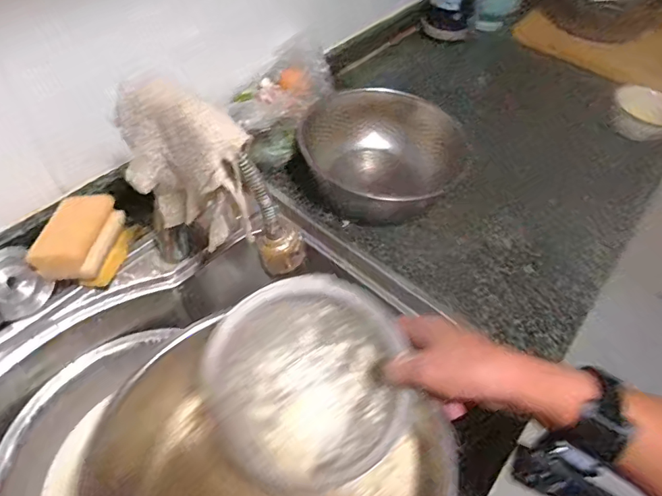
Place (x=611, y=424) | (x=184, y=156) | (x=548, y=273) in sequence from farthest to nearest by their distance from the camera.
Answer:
(x=548, y=273)
(x=184, y=156)
(x=611, y=424)

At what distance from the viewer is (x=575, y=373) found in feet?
1.177

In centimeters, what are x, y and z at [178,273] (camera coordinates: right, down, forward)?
(-19.8, 3.3, 63.3)

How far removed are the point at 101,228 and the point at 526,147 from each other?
875 mm

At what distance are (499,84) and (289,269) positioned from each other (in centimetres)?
74.7

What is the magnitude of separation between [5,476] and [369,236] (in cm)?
50.4

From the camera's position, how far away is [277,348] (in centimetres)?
46.8

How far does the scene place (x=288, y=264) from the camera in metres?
0.519

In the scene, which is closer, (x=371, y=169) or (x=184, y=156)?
(x=184, y=156)

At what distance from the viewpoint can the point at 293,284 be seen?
0.441 metres

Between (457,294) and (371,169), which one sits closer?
(457,294)

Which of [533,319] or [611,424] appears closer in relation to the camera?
[611,424]

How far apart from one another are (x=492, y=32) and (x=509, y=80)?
4.51 inches

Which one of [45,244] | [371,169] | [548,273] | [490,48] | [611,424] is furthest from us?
[490,48]

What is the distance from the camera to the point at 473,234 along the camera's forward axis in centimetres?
69.7

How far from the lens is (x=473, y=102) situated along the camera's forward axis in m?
1.086

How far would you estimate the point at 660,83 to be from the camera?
987 mm

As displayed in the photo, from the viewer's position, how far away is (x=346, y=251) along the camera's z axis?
25.95 inches

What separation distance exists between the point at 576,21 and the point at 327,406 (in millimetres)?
1009

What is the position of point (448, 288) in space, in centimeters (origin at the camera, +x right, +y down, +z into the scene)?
(15.3, 5.3, 63.9)

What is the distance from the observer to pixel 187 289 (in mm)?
701

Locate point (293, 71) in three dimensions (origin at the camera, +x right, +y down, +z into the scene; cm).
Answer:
(-5.8, -27.2, 73.6)

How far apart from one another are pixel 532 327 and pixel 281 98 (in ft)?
1.496
